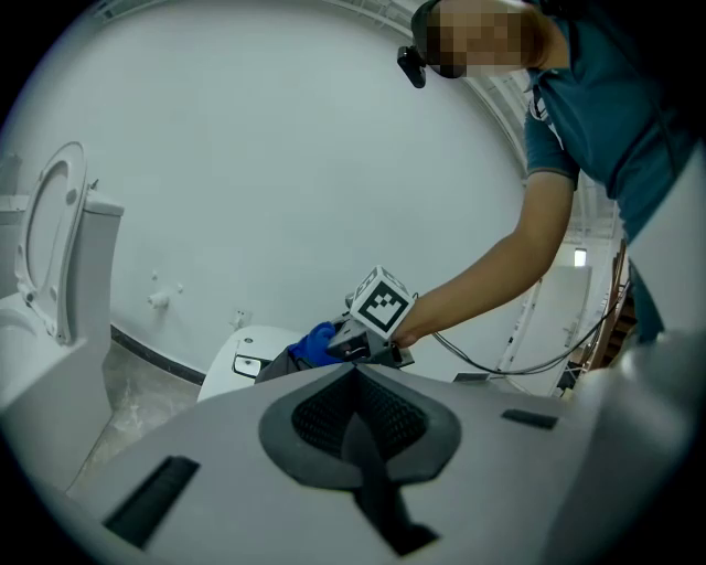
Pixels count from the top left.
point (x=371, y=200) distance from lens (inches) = 27.5
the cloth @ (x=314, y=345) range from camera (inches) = 10.0
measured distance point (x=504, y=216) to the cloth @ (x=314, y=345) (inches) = 68.3
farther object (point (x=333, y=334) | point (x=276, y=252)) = point (x=276, y=252)
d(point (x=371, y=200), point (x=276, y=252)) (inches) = 18.2
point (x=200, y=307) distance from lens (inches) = 21.1
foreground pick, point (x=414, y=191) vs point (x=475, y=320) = point (x=414, y=191)
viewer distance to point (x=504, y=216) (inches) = 43.2
